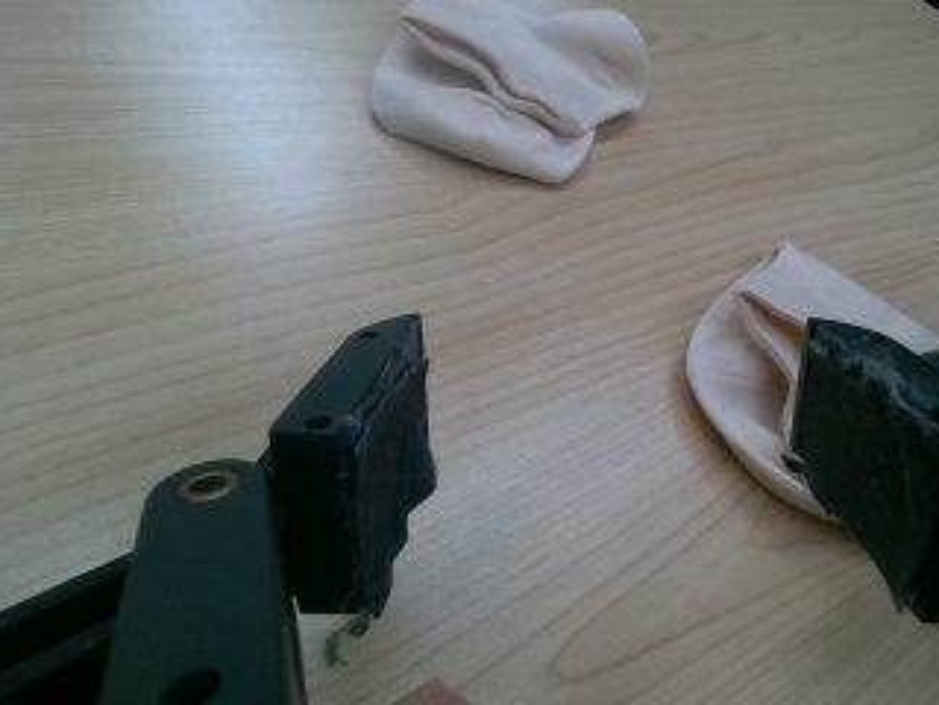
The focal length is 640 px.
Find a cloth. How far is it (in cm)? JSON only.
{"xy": [503, 77], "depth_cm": 22.5}
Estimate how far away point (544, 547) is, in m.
0.136
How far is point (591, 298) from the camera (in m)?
0.188
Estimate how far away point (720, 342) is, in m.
0.184
